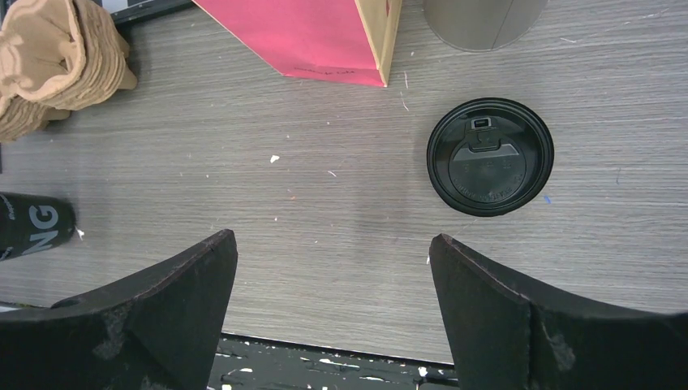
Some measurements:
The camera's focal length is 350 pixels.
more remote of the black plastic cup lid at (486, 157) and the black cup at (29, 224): The black cup.
